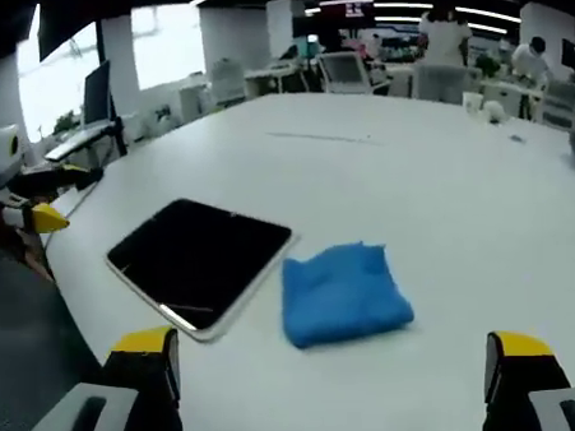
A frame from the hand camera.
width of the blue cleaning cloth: 95 mm
